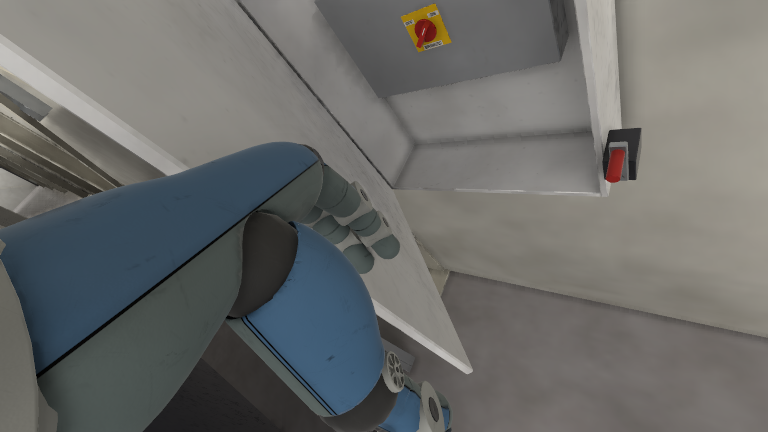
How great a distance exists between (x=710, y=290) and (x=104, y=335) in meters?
1.829

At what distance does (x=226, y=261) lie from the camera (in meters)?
0.095

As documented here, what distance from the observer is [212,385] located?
2582mm

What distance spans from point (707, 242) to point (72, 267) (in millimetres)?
1507

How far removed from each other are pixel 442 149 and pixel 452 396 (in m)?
1.514

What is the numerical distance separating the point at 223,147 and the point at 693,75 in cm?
90.4

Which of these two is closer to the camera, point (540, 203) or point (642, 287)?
point (540, 203)

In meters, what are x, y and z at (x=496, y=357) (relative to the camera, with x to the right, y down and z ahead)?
(0.654, 0.823, 1.926)

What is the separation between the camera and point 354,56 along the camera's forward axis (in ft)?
2.938

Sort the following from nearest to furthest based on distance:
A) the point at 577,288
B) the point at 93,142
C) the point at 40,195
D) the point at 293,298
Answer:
the point at 293,298 → the point at 577,288 → the point at 93,142 → the point at 40,195

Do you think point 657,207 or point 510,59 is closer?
point 510,59

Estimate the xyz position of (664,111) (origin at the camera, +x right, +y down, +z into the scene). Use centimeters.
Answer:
(65.5, -24.4, 77.4)

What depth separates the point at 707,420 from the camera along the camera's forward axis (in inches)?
54.02

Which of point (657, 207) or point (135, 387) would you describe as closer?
point (135, 387)

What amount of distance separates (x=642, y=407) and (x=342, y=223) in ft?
6.298

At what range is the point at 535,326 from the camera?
6.264ft

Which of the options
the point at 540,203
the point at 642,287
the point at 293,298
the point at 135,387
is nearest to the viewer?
the point at 135,387

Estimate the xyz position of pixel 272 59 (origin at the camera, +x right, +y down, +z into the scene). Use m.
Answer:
(-0.243, -0.342, 0.723)

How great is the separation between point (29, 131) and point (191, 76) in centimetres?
714.0

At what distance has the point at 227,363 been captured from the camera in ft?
10.216

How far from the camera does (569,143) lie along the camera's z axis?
89.7 centimetres

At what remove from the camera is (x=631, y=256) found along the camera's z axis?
1.320 m

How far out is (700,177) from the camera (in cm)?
88.3
